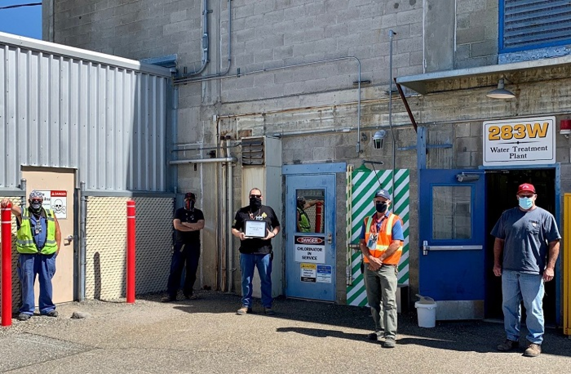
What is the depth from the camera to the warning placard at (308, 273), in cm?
1143.8
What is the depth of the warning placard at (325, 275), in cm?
1125.0
